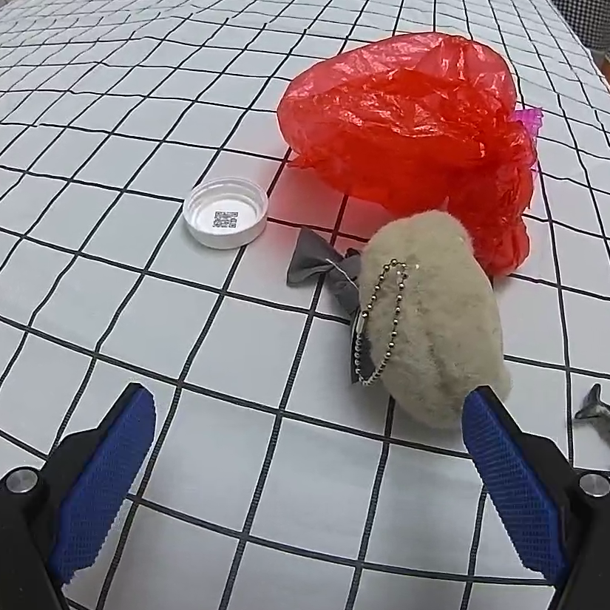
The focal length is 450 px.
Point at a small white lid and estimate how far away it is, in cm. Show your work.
Pixel: (225, 213)
Endpoints: (183, 212), (266, 212)
Apparent size = 266 − 183 = 83 px
True size ≈ 4.0 cm
Distance = focal length × true size / apparent size = 450 × 4.0 / 83 = 21.7 cm
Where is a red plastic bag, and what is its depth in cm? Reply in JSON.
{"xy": [405, 123], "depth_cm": 15.2}
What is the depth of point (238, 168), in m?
0.24
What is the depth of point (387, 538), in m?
0.13
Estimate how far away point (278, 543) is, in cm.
12.8
